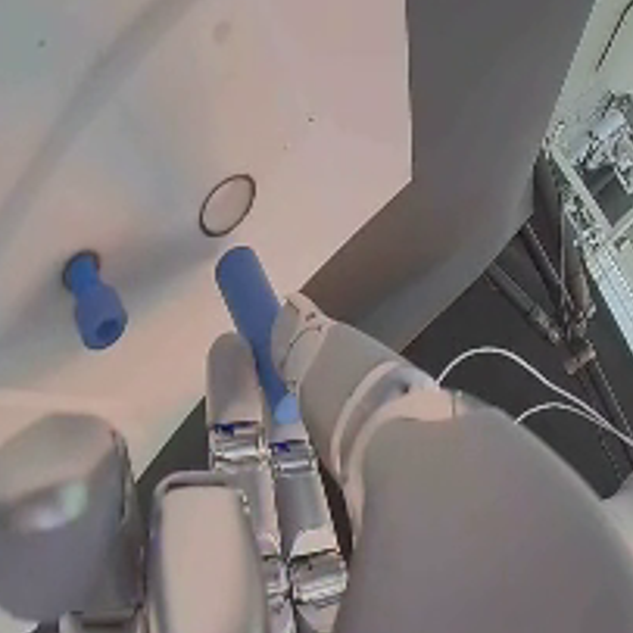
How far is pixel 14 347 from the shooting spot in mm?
117

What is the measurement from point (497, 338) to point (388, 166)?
0.49 meters

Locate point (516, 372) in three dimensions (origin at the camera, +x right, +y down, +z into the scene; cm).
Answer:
(31.9, 6.1, 63.0)

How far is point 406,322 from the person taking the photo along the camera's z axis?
51.7 centimetres

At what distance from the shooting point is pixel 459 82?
0.20 meters

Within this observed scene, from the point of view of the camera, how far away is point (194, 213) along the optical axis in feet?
0.47

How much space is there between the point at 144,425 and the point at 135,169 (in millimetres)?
137

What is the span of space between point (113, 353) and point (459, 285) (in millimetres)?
503

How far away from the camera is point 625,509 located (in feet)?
1.07

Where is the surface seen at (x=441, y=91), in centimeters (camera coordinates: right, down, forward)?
(5.6, -9.1, 19.8)

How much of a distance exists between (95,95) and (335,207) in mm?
133

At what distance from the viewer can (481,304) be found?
25.33 inches

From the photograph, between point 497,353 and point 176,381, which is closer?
point 176,381

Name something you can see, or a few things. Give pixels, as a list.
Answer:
- blue peg (251, 316)

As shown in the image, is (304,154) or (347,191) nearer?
(304,154)

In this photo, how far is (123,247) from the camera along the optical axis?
0.13 m

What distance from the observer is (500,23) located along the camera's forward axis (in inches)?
7.16
